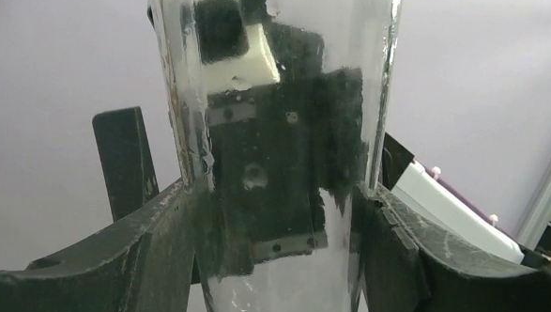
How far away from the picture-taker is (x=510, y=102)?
694 millimetres

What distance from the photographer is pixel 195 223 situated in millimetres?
127

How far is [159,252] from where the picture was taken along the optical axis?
9.5 cm

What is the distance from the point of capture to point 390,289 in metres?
0.09

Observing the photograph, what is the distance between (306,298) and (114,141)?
122 millimetres

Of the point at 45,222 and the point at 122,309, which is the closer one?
the point at 122,309

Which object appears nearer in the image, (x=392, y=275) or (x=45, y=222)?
(x=392, y=275)

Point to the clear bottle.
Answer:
[281,24]

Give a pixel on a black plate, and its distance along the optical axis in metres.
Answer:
[121,160], 0.193 metres

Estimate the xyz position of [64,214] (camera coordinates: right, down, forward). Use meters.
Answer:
(-0.369, 0.102, 0.718)

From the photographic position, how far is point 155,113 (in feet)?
2.32

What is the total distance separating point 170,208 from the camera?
0.11 m

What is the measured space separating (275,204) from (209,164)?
0.02 metres

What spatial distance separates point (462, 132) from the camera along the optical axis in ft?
2.30

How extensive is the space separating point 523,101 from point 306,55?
0.74 m

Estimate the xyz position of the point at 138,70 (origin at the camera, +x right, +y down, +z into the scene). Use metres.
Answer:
(-0.238, -0.150, 0.704)

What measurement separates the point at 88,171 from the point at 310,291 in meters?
0.68

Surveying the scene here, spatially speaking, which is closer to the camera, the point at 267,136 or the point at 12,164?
the point at 267,136

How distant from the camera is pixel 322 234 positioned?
11.3 cm
